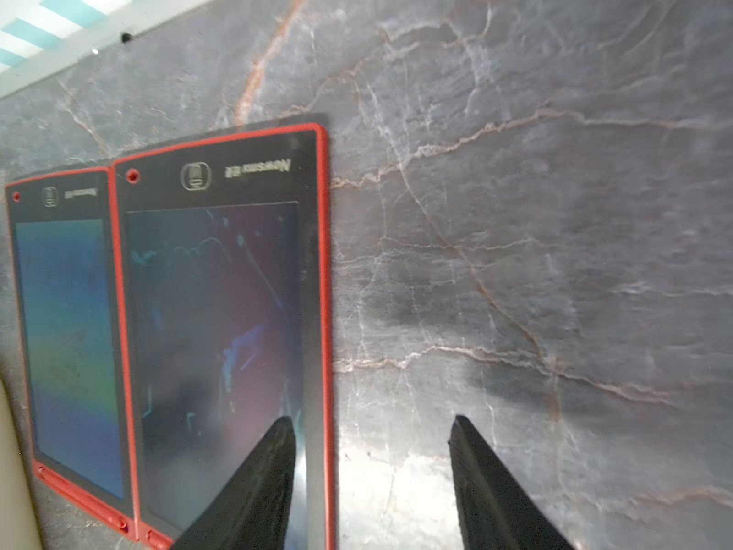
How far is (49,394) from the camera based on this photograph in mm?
245

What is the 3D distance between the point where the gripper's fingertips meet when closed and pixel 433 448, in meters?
0.032

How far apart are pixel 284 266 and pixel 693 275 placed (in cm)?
13.6

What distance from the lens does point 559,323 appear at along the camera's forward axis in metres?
0.094

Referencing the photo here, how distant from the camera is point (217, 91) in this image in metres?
0.146

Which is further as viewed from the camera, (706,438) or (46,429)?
(46,429)

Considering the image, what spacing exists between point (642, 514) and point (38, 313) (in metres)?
0.364

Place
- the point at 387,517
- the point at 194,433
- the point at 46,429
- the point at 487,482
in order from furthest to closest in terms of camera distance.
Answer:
1. the point at 46,429
2. the point at 194,433
3. the point at 387,517
4. the point at 487,482

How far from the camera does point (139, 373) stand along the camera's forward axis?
7.45 inches

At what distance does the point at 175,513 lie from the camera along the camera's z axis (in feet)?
0.614

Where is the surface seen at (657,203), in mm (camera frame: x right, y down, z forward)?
(80, -18, 82)

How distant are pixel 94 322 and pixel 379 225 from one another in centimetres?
20.7

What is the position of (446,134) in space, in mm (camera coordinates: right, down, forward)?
(28, -45, 103)

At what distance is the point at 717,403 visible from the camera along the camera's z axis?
3.16 inches

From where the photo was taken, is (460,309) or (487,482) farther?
(460,309)

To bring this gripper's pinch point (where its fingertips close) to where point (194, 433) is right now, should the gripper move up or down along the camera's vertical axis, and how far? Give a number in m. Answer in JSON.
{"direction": "down", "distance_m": 0.032}

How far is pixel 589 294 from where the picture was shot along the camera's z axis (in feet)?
0.296

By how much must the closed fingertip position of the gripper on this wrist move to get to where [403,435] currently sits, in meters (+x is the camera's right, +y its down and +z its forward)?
(0.012, 0.010, 0.024)

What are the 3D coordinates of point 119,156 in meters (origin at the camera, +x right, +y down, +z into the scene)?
(-0.145, -0.065, 0.182)

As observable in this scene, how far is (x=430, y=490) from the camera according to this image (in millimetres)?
118

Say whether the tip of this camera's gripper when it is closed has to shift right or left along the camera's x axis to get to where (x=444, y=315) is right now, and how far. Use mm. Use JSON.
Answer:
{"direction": "right", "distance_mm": 25}

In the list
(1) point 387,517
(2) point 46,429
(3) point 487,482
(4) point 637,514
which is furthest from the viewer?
(2) point 46,429

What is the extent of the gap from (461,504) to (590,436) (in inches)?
1.75

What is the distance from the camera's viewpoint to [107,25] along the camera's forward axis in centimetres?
20.8

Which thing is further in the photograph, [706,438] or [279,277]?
[279,277]

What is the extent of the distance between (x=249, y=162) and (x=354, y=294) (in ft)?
0.242

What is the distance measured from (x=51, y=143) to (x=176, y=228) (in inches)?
5.58
